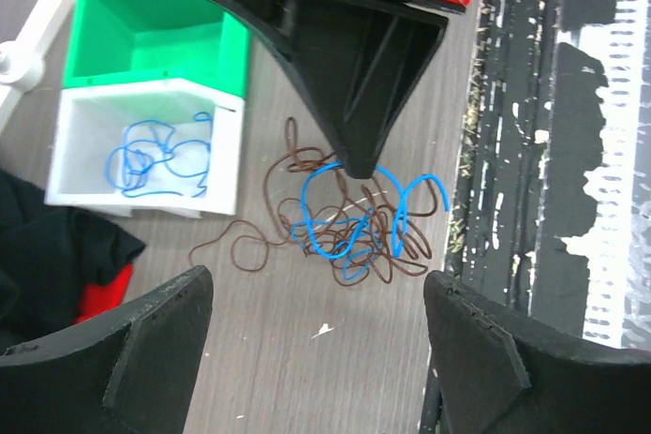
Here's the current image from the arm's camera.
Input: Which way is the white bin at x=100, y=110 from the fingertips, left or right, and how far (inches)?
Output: left 9.2 inches
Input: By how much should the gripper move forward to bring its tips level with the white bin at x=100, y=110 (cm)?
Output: 28.7 centimeters
